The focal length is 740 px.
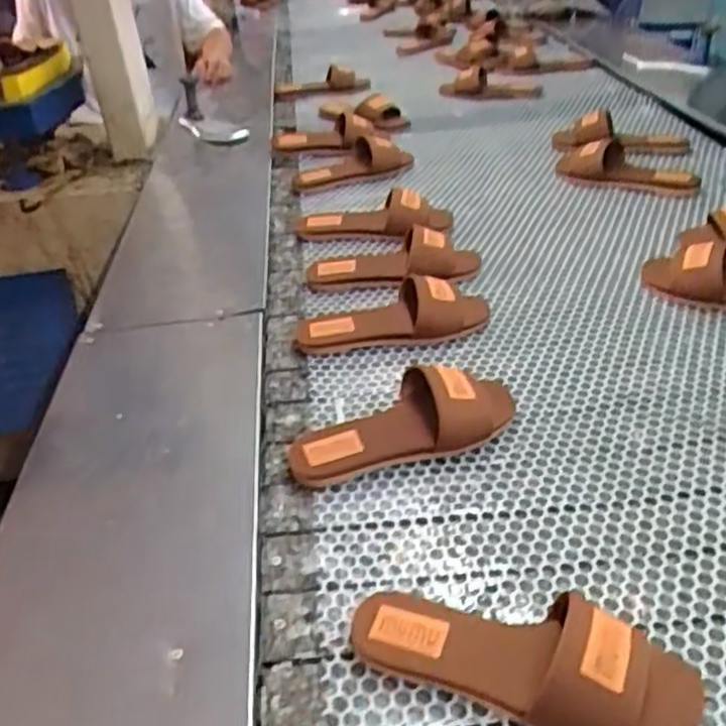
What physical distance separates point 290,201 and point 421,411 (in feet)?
2.41

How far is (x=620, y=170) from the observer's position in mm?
1278

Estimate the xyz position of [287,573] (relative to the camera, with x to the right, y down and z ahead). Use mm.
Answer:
(-66, 183, 645)

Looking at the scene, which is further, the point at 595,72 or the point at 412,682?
the point at 595,72

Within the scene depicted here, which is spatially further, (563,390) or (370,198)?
(370,198)

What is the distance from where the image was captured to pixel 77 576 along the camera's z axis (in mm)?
651

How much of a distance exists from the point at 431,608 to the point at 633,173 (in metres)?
0.97

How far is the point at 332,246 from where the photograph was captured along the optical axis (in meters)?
1.19

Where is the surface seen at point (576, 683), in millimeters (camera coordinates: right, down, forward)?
(141, 211, 488)

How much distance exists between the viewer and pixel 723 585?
60.9cm

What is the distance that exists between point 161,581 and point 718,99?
5.472 ft

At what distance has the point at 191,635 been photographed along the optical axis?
0.64m

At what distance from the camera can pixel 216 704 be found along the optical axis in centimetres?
60.4

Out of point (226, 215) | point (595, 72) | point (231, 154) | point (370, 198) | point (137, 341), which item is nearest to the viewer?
point (137, 341)

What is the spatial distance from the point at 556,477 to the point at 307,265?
55.9cm

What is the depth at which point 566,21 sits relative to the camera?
2371 mm

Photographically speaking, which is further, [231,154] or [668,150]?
[231,154]

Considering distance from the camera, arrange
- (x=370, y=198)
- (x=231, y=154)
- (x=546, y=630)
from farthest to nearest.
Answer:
(x=231, y=154), (x=370, y=198), (x=546, y=630)

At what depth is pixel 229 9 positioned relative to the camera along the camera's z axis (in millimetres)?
2370

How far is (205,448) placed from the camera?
77.0 cm

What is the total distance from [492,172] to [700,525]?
2.953 ft

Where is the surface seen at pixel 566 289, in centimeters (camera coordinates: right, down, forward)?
(29.5, -10.6, 107.4)

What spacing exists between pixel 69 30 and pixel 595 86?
1.22 m
